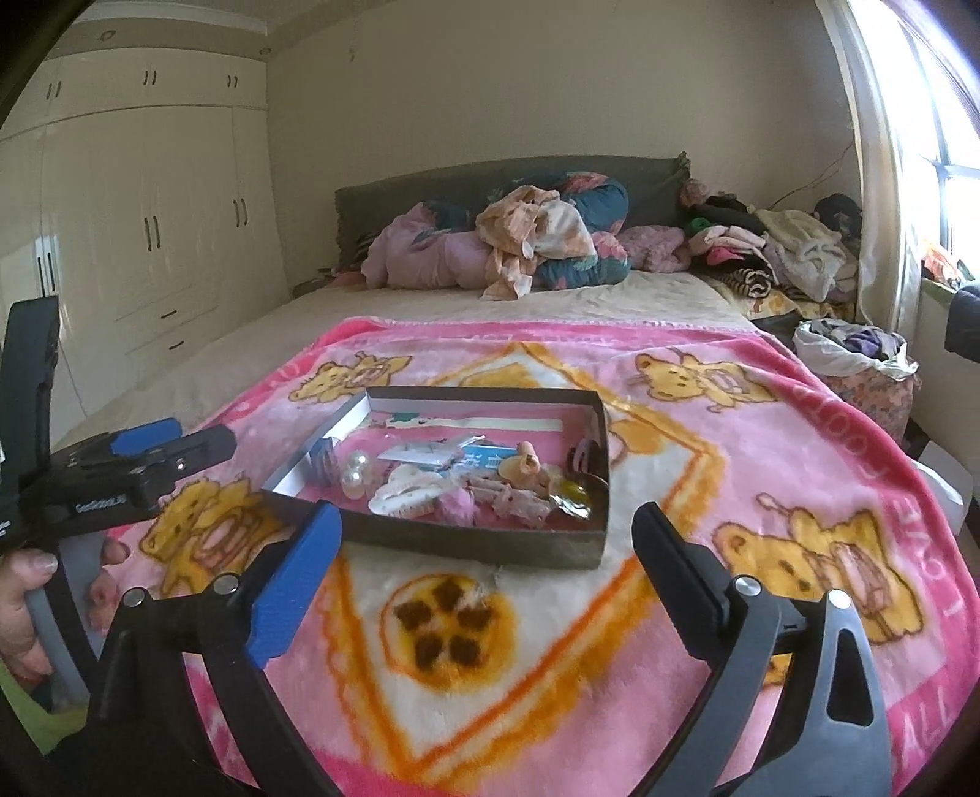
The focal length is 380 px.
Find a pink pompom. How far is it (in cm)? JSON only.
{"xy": [454, 507], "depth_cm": 27.5}
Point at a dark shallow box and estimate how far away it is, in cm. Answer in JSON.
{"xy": [566, 549], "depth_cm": 24.1}
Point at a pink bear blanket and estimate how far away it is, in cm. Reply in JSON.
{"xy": [576, 685], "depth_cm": 17.0}
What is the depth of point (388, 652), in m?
0.198
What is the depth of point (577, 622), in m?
0.208
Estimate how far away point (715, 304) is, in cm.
93.0
